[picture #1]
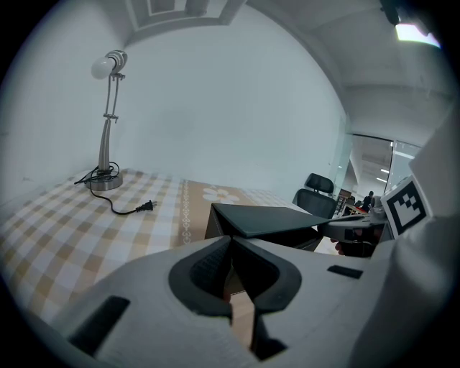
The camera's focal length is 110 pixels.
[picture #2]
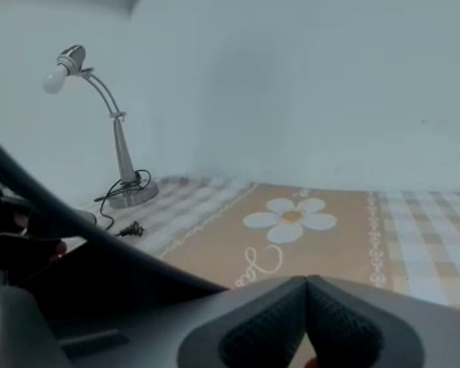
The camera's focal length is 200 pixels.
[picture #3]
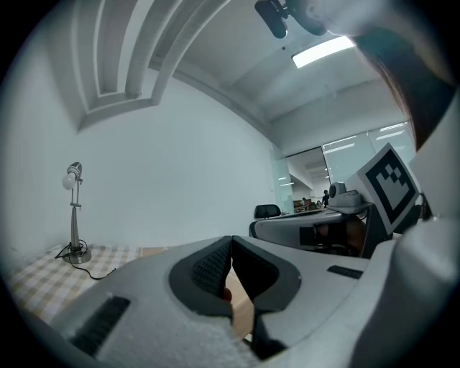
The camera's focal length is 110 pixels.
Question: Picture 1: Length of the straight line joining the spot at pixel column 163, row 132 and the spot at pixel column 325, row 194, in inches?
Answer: 67.5 inches

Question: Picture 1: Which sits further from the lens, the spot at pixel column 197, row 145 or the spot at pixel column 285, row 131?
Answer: the spot at pixel column 285, row 131

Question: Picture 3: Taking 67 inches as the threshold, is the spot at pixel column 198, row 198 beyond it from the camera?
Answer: no

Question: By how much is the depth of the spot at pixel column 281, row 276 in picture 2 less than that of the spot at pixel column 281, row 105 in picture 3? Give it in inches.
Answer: 83.5 inches

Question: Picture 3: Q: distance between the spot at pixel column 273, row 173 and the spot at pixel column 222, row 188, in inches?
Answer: 52.3 inches

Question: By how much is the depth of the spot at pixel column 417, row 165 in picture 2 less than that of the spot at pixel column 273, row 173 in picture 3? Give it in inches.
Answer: 65.9 inches

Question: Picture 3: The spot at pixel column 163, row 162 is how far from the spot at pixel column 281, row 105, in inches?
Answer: 123.6 inches

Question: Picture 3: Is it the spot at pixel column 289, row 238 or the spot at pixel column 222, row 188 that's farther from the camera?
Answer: the spot at pixel column 222, row 188

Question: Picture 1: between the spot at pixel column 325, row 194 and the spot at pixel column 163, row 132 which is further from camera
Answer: the spot at pixel column 325, row 194

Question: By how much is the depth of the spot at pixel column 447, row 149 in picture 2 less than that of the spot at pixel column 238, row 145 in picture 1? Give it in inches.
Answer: 14.1 inches

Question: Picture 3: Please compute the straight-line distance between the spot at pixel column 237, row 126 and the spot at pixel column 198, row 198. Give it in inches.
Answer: 46.6 inches

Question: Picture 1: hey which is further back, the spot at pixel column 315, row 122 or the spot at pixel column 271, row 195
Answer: the spot at pixel column 315, row 122

